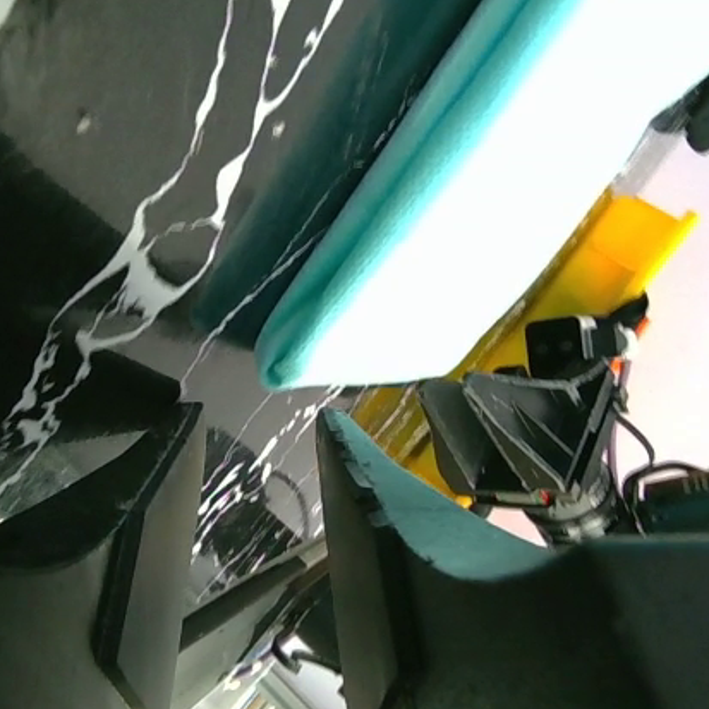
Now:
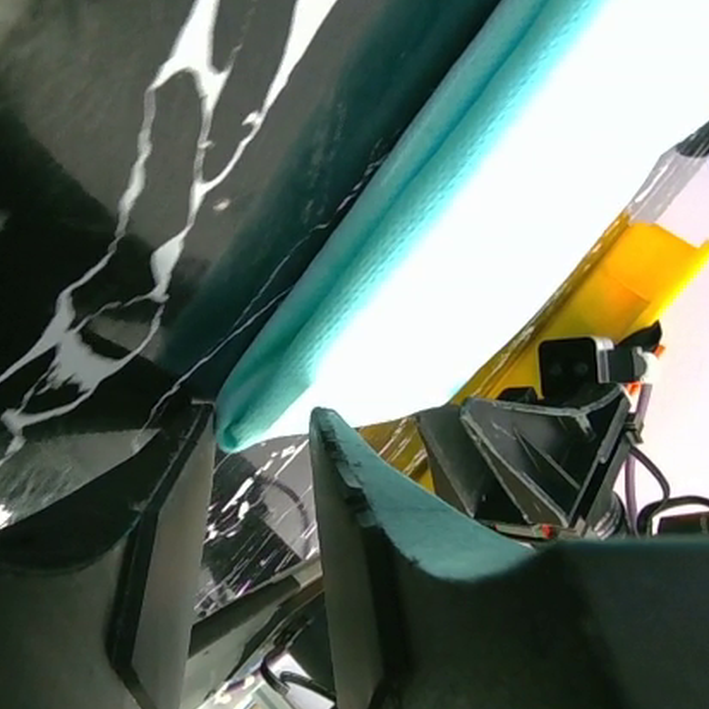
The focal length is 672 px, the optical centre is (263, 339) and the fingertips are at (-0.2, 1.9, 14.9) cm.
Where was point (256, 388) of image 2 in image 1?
[296, 328]
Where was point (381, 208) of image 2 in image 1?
[414, 146]
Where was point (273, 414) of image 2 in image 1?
[312, 356]
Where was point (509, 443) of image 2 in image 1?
[507, 414]
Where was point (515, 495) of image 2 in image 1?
[515, 463]
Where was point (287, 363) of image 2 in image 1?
[322, 306]
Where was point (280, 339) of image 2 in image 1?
[318, 279]
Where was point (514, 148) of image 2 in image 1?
[538, 84]
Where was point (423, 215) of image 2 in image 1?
[450, 156]
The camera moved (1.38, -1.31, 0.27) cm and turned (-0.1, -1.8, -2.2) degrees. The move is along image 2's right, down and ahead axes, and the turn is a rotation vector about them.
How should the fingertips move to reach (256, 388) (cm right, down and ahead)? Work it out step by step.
Match in image 1: (296, 328)
Lens distortion: small
With the camera's turn undone = (296, 328) rotated by (0.1, 1.8, 2.2) degrees = (318, 328)
Disparity in x = 318 − 256 = 62 px
Pixels from centre = 318 − 263 = 55 px
Depth = (focal length × move right − pixels from centre × move ahead) ÷ disparity = (672 × 1.38 − 55 × 0.27) ÷ 62 = (927.36 − 14.85) ÷ 62 = 912.51 ÷ 62 = 14.7 cm
Right of the camera = (x − centre x) × depth ÷ focal length = (256 − 263) × 14.7 ÷ 672 = -0.2 cm
Down from the camera = (y − centre y) × depth ÷ focal length = (388 − 339) × 14.7 ÷ 672 = 1.1 cm
From the fingertips = (right, down, depth) − fingertips = (-0.2, 1.1, 14.7) − (-0.2, 1.9, 14.9) = (0.0, -0.8, -0.2) cm
Is that point where the fingertips would close? maybe
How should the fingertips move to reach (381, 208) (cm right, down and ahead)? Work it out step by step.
Match in image 1: (414, 146)
Lens distortion: small
With the camera's turn undone = (414, 146) rotated by (0.1, 1.8, 2.2) degrees = (444, 150)
Disparity in x = 444 − 381 = 63 px
Pixels from centre = 444 − 263 = 181 px
Depth = (focal length × move right − pixels from centre × move ahead) ÷ disparity = (672 × 1.38 − 181 × 0.27) ÷ 63 = (927.36 − 48.87) ÷ 63 = 878.49 ÷ 63 = 13.9 cm
Right of the camera = (x − centre x) × depth ÷ focal length = (381 − 263) × 13.9 ÷ 672 = 2.4 cm
Down from the camera = (y − centre y) × depth ÷ focal length = (208 − 339) × 13.9 ÷ 672 = -2.7 cm
From the fingertips = (right, down, depth) − fingertips = (2.4, -2.7, 13.9) − (-0.2, 1.9, 14.9) = (2.6, -4.6, -1.0) cm
Is that point where the fingertips would close? no
